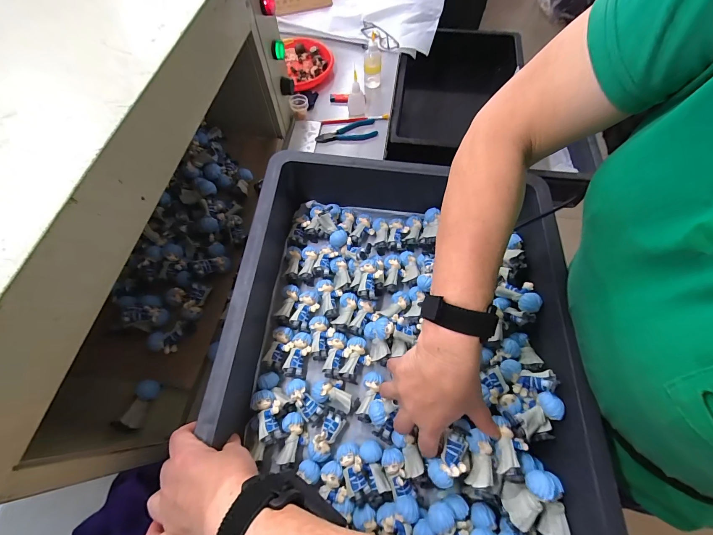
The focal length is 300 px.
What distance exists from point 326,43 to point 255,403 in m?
0.849

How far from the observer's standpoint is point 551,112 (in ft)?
0.754

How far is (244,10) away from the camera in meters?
0.429

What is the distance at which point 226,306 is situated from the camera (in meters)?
0.460

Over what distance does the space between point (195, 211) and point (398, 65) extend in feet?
2.098

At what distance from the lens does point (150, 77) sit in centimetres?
28.9

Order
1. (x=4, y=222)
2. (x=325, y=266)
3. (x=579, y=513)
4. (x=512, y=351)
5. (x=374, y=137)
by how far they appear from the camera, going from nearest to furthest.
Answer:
(x=4, y=222)
(x=579, y=513)
(x=512, y=351)
(x=325, y=266)
(x=374, y=137)

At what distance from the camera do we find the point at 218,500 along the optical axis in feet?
0.681

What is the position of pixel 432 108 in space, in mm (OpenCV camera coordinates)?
(237, -499, 946)

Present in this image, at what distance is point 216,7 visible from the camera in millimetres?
372

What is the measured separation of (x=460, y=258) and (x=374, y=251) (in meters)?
0.246

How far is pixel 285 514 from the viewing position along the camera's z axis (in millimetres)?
186

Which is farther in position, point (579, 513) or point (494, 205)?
point (579, 513)

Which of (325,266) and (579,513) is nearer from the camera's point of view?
(579,513)

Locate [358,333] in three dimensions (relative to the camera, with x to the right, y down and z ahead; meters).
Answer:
(0.003, 0.095, 0.435)

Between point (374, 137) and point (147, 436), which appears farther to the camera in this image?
point (374, 137)

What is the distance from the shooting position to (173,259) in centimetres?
46.7

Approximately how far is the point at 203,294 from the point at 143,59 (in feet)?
0.941

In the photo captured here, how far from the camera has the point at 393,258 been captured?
0.476 metres

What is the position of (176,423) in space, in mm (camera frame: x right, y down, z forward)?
(-237, 205, 397)

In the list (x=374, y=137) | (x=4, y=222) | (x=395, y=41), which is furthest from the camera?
(x=395, y=41)

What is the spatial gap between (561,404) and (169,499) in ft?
1.253

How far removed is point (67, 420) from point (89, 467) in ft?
0.520
